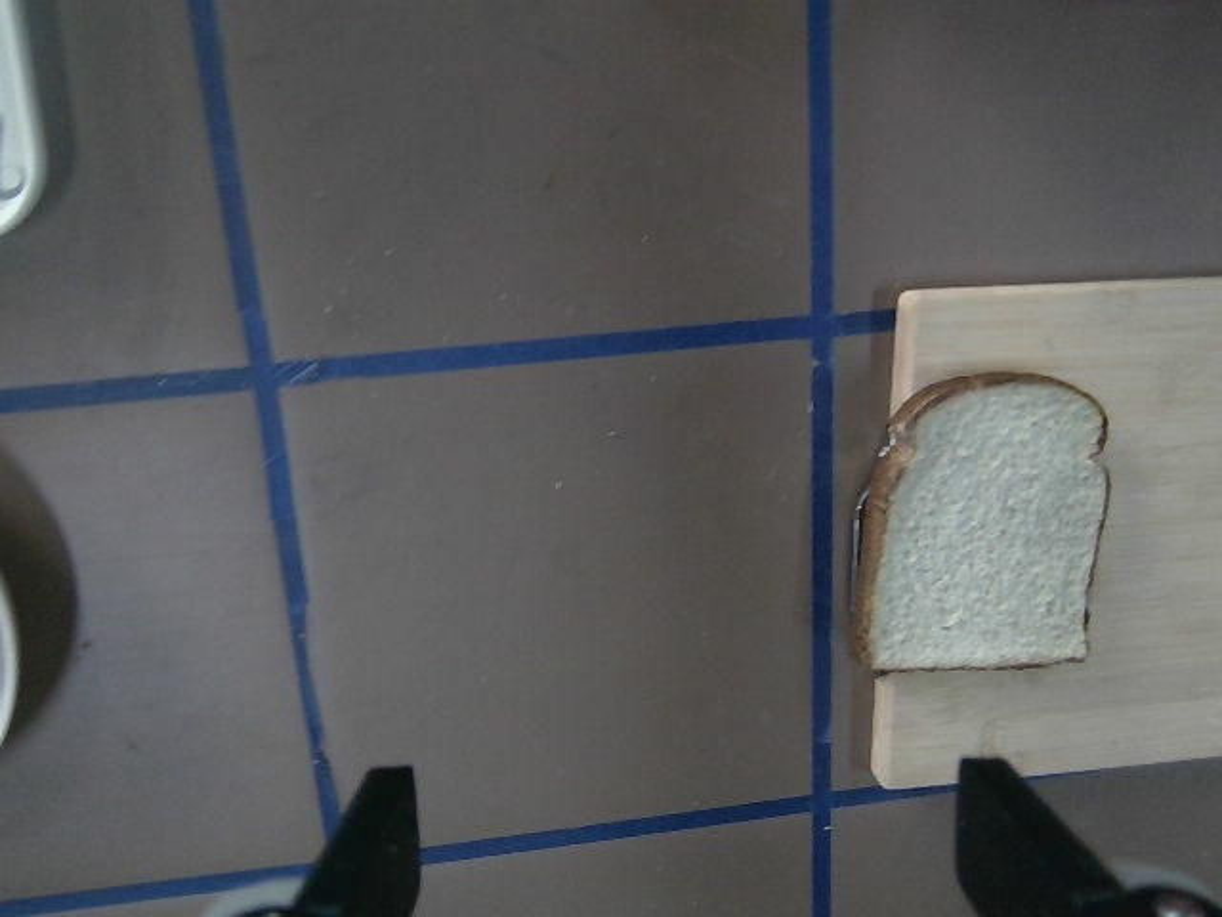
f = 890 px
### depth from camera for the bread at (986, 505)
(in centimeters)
38.2 centimeters

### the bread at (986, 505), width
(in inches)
4.1 inches

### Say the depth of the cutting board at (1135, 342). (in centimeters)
38.4 centimeters

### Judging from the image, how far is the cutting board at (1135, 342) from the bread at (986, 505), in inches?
3.8 inches

